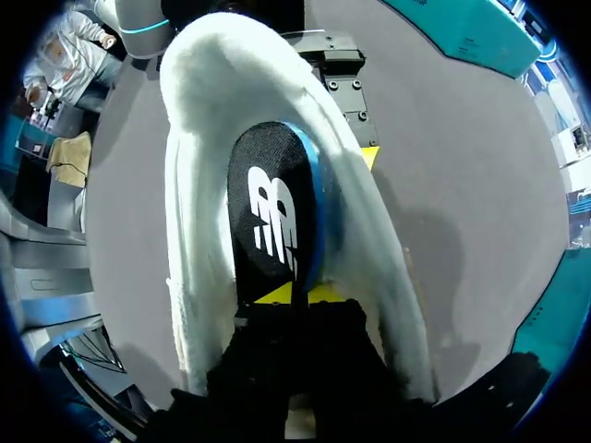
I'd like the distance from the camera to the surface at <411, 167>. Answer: The camera is 14.2 cm from the surface at <411, 167>.
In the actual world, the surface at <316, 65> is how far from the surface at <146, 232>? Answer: Approximately 21.1 cm.
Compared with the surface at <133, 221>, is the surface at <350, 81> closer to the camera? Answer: Yep
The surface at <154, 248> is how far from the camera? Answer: Somewhere near 15.4 cm.
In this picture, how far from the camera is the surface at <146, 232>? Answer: 15.7 cm.
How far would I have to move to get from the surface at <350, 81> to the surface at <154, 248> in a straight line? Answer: The distance is about 21.7 cm.
